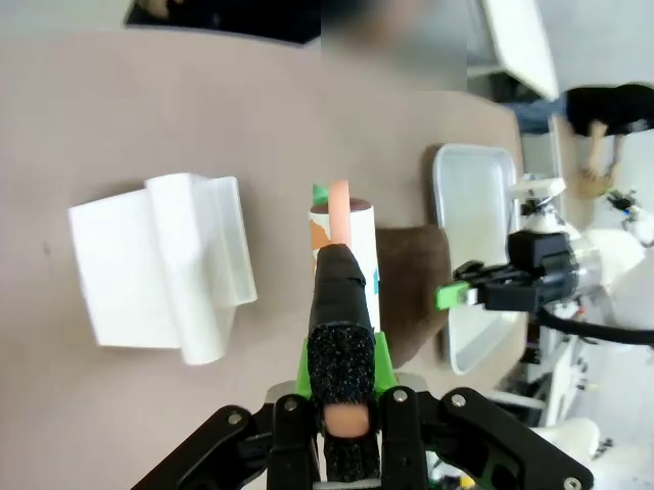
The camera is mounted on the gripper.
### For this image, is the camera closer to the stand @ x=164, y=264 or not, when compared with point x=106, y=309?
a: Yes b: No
a

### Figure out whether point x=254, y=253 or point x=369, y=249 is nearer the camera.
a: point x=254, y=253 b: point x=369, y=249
b

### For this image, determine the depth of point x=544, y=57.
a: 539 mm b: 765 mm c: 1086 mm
c

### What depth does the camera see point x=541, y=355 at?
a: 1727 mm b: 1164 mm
a

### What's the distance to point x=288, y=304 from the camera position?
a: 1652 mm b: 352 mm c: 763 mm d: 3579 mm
b

